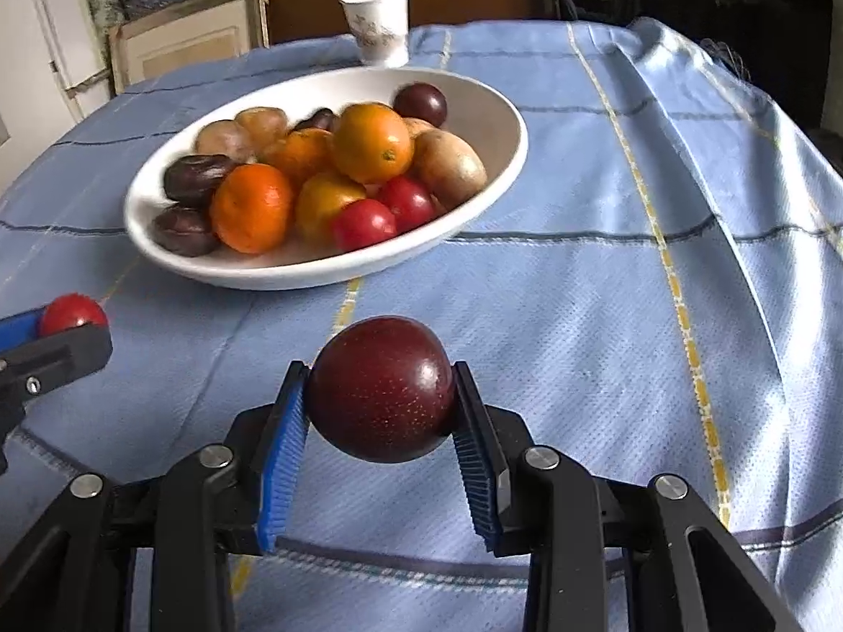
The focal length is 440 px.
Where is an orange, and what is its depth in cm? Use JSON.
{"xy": [252, 204], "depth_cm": 20.7}
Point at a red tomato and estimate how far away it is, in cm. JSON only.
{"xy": [363, 224], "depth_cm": 18.7}
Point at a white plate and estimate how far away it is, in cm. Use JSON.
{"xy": [484, 116], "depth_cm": 28.6}
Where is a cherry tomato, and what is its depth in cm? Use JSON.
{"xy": [68, 312], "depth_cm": 13.7}
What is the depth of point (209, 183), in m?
0.221
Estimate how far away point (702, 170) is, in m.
0.245
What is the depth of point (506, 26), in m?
0.511
